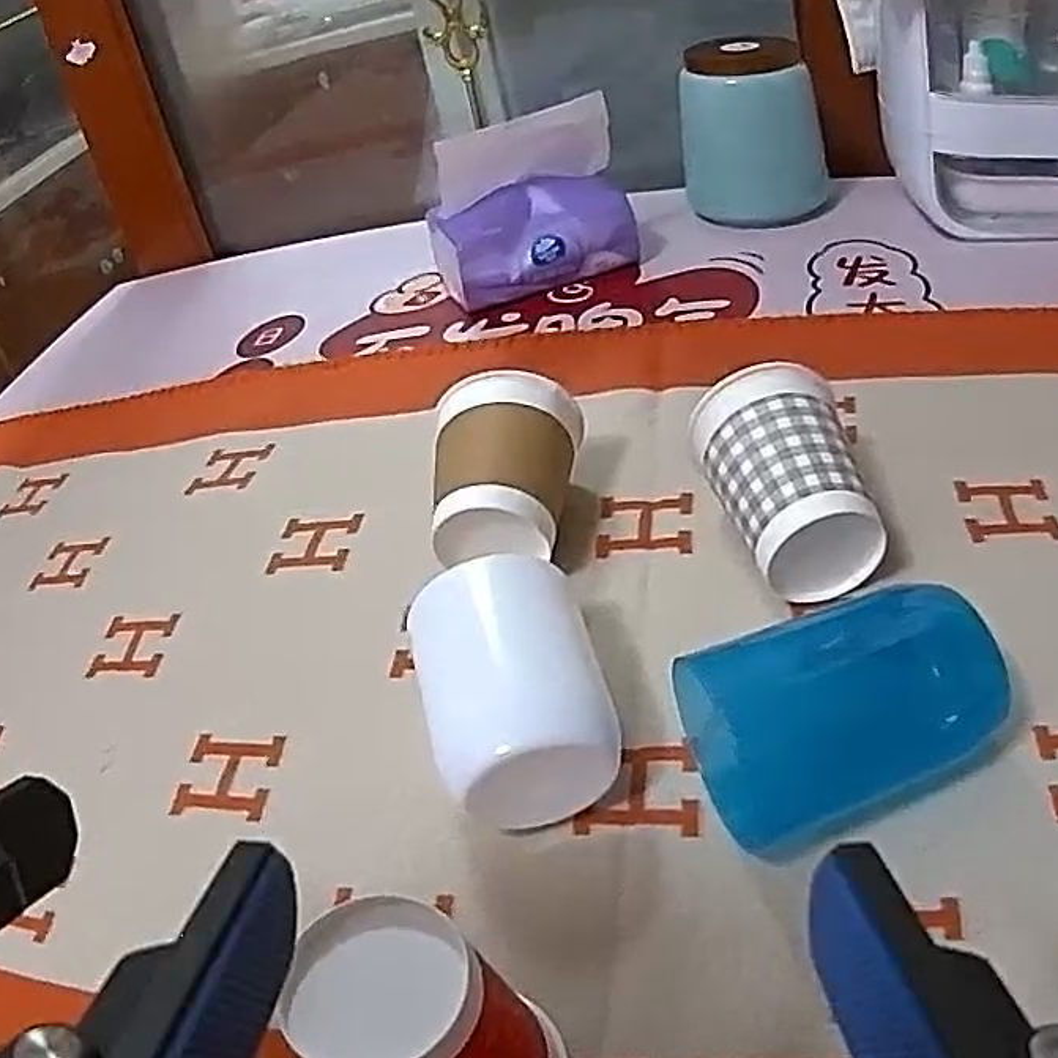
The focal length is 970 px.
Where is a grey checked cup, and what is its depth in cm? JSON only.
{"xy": [787, 483], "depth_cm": 37.1}
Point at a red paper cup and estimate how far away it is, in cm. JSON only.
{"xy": [432, 1043], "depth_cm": 21.2}
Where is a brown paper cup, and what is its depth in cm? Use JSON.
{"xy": [503, 467], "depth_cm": 41.8}
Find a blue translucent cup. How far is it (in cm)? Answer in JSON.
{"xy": [842, 711], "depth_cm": 28.9}
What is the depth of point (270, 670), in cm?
43.1
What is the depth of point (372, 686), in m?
0.411
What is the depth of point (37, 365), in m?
0.802
